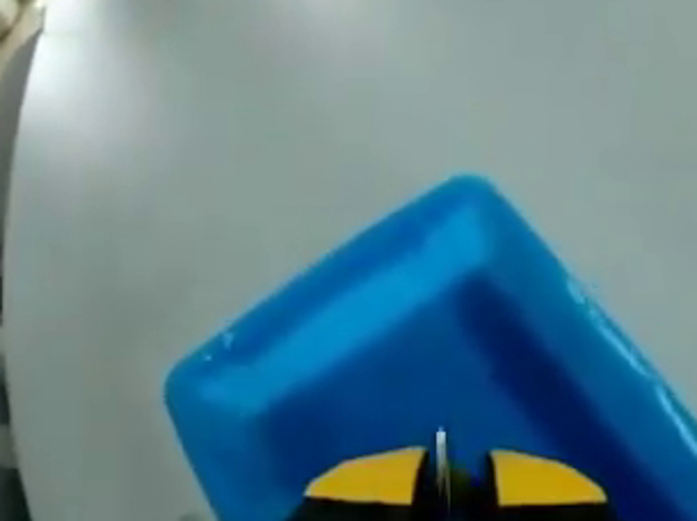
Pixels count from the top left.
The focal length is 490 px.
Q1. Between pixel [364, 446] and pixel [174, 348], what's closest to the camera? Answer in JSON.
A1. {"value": "pixel [364, 446]"}

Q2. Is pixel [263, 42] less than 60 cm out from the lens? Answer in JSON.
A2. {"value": true}

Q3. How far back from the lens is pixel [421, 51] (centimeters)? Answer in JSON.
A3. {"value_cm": 25.2}

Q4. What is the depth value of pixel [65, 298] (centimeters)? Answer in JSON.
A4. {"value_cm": 25.7}

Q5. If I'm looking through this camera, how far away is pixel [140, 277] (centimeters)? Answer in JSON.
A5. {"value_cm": 24.3}

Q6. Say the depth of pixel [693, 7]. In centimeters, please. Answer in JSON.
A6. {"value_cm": 21.0}

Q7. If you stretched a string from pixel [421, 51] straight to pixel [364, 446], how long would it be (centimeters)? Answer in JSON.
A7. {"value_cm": 20.5}

